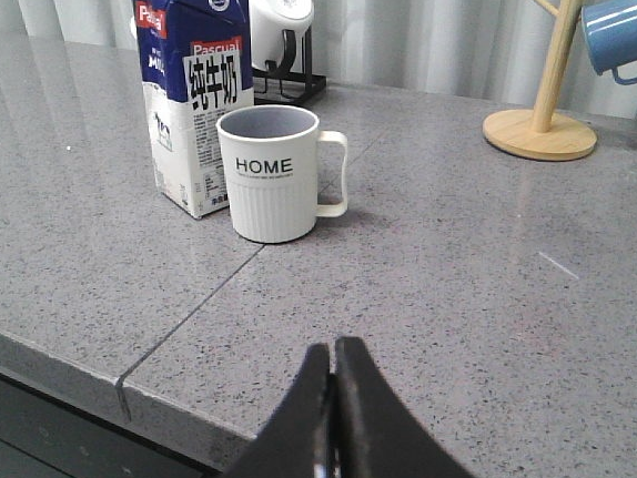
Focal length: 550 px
distance camera the point at (219, 319)
=> approx. 38.5 centimetres
How much extra depth does the point at (274, 241) have over the point at (411, 402)?
=> approx. 14.3 centimetres
Judging from the image, how far is the point at (334, 395) from the point at (375, 357)?
=> approx. 26.9 centimetres
Depth reading at the point at (515, 326)?
=> approx. 37.6 centimetres
How far do you reckon the point at (515, 326) is from the point at (143, 450)?
=> approx. 25.8 centimetres
Where along the depth axis is the point at (143, 450), counting from the camera?
=> approx. 35.2 centimetres
